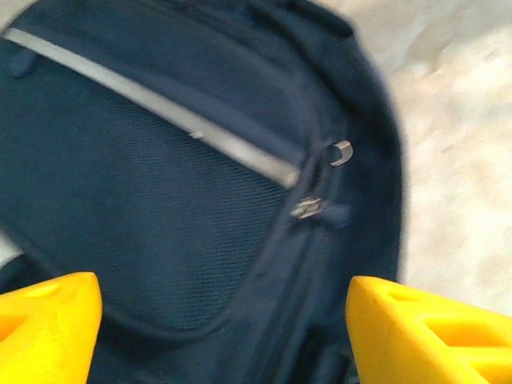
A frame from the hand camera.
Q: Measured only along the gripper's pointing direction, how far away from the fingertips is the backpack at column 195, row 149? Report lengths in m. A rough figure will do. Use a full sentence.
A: The fingertips would draw level with the backpack at column 195, row 149 after a forward move of 0.11 meters.
